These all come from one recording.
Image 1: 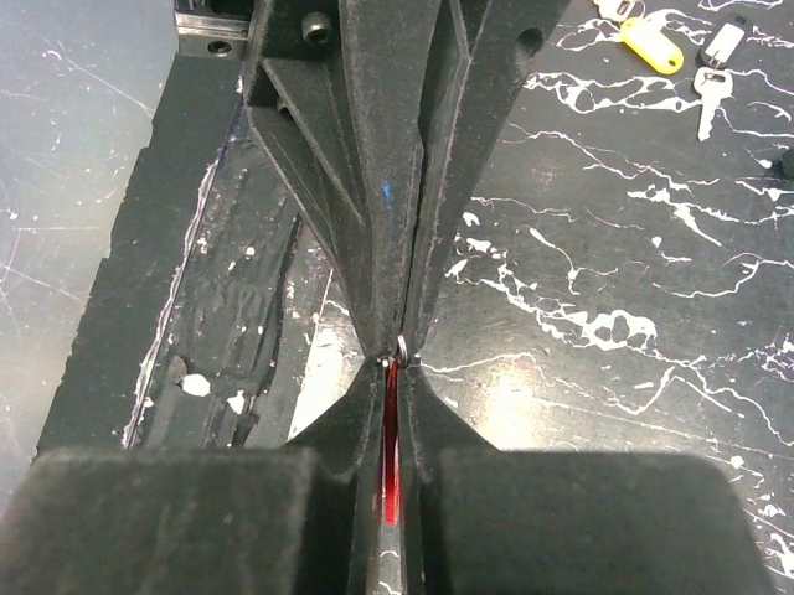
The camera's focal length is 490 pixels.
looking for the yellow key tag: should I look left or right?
Right.
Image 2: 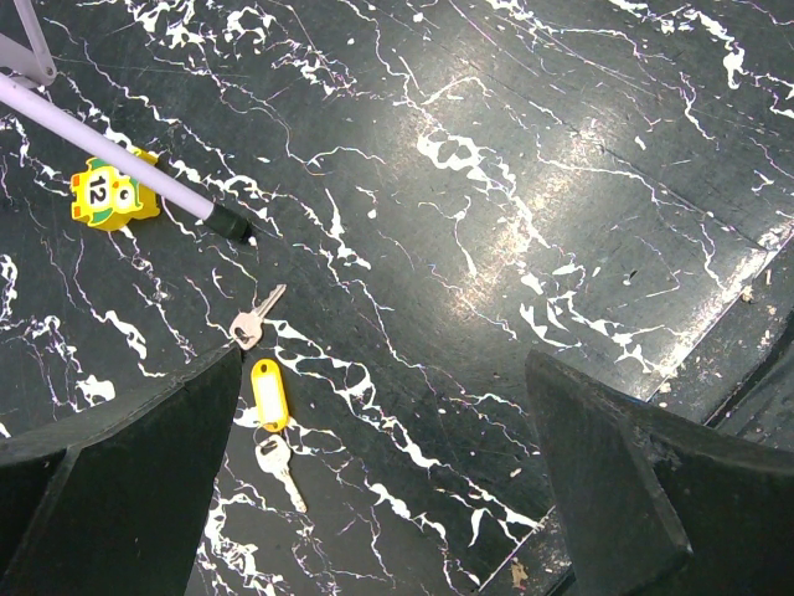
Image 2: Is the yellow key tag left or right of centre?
Left.
